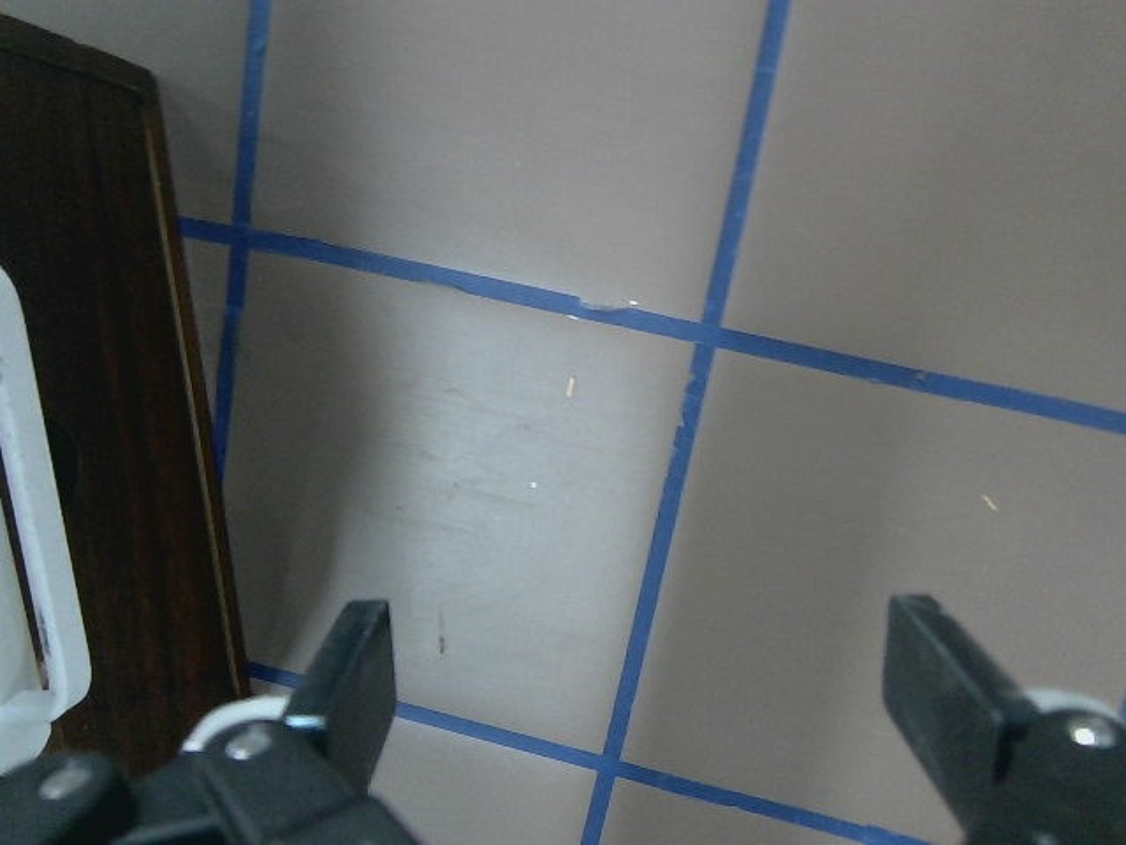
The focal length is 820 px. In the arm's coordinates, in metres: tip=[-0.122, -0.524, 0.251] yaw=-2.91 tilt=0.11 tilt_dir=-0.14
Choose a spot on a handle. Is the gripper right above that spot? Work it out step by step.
Handle: pixel (25, 449)
Where the gripper would land: (665, 415)
Offset right in the picture ≈ -0.203 m
Offset up in the picture ≈ 0.014 m (measured in the arm's xy plane; from this camera angle, the point appears below the landing spot)
Picture right, in the arm's axes = (cos(yaw), sin(yaw)) = (cos(-2.91), sin(-2.91)) = (-0.973, -0.230)
Picture up, in the arm's axes = (-sin(yaw), cos(yaw)) = (0.230, -0.973)
Move = offset right × picture right + offset up × picture up = -0.203 × (-0.973, -0.230) + 0.014 × (0.230, -0.973) = (0.201, 0.033) m
Goal = tip + move = (-0.122, -0.524) + (0.201, 0.033) = (0.079, -0.491) m
Distance to move = √(0.201² + 0.033²) = 0.204 m
Lined up (within 0.02 m)? 0.204 ≥ 0.02, so no
